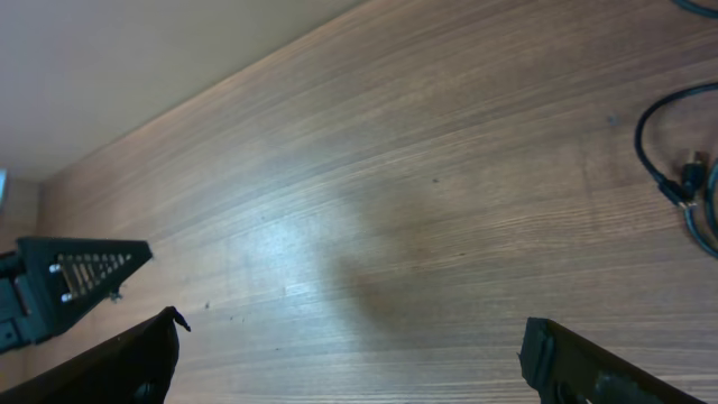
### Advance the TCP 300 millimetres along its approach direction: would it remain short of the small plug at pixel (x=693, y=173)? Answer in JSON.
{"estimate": false}

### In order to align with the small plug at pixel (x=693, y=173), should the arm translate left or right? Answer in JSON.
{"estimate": "right"}

